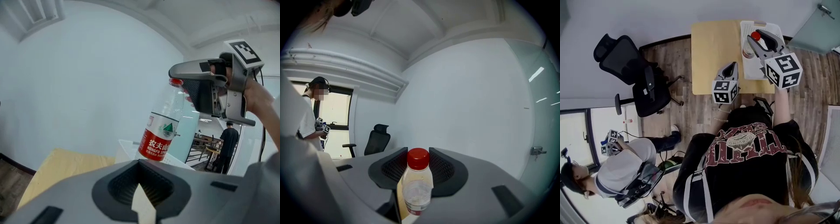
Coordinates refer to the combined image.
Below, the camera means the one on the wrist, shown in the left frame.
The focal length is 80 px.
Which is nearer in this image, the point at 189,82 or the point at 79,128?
the point at 189,82

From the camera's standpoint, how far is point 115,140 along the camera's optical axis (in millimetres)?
889

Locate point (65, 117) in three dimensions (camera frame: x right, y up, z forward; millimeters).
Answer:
(-738, -37, 636)

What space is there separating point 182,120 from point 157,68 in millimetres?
923

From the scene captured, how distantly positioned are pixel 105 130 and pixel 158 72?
1046mm

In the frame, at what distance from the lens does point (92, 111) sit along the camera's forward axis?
765 millimetres

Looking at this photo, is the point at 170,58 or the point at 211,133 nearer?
the point at 170,58

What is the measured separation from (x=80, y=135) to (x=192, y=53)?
3080 mm

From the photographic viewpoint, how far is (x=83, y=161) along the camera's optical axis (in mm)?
386

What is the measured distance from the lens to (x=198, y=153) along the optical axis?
2952mm

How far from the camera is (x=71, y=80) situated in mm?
646

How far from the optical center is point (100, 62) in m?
0.762

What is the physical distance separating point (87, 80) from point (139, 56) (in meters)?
0.697

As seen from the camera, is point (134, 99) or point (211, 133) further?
point (211, 133)

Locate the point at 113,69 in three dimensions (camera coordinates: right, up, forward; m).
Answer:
(-0.285, 0.473, 0.835)

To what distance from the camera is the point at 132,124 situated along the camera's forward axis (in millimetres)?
981

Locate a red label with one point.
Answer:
[155, 145]

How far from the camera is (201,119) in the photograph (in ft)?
12.062
